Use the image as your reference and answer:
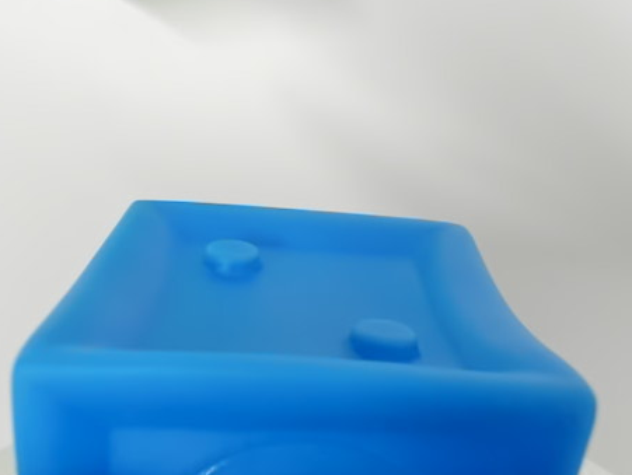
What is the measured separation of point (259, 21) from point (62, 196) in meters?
0.090

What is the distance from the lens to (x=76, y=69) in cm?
22.8

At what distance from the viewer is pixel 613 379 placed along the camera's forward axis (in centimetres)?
26.7

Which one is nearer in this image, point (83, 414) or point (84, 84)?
point (83, 414)

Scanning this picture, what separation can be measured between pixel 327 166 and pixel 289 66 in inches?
1.39

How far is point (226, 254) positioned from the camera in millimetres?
93

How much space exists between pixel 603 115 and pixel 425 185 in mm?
62

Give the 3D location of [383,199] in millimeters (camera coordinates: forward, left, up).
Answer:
(244, -23, 13)

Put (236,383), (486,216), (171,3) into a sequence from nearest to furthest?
(236,383)
(171,3)
(486,216)

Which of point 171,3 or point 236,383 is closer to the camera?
point 236,383

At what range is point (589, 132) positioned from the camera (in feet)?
0.778

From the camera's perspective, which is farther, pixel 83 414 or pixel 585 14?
pixel 585 14

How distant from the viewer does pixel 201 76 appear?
0.230 metres

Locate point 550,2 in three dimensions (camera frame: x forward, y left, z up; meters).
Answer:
(0.223, -0.074, 0.074)

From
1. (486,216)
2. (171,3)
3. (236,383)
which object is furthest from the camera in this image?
(486,216)

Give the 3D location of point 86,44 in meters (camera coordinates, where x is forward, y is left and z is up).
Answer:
(0.226, 0.074, 0.062)

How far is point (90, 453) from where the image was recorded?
0.236 feet

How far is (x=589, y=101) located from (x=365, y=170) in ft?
0.250

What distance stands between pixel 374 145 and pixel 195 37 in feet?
0.224

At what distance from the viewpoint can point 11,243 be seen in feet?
0.808

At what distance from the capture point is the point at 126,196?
24.2 centimetres

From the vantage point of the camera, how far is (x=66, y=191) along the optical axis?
0.241 m
